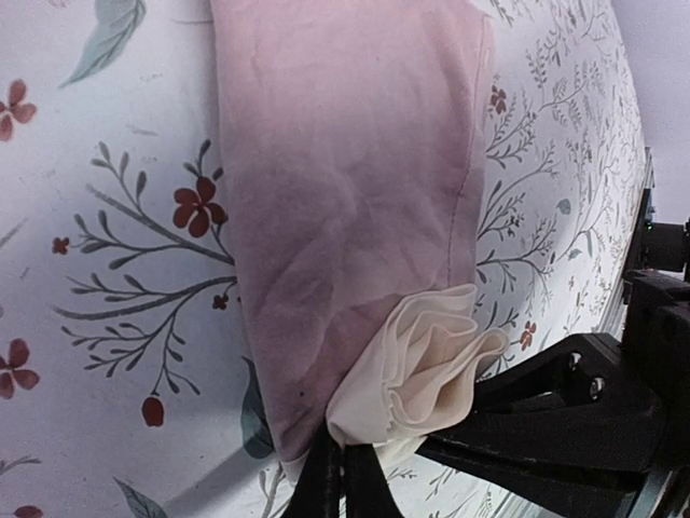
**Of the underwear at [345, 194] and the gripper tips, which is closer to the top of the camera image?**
The underwear at [345, 194] is closer to the top edge than the gripper tips.

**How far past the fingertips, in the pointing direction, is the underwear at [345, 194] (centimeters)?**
About 3 cm along the axis.

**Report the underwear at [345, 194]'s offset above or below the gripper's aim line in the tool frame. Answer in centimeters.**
Move 6 cm up.

